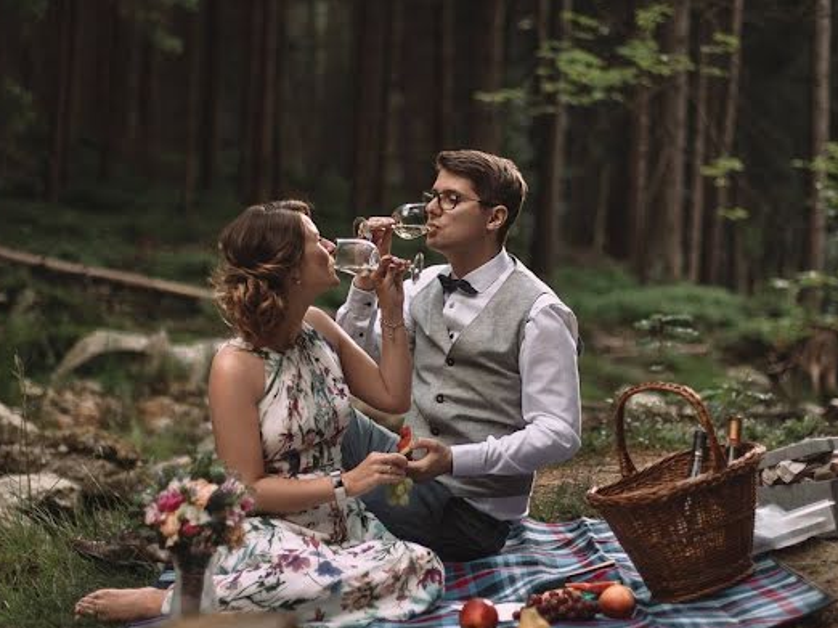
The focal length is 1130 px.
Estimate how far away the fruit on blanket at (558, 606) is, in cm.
429.3
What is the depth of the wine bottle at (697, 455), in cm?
457.8
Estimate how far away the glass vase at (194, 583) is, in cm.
377.9
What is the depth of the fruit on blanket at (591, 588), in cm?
445.7
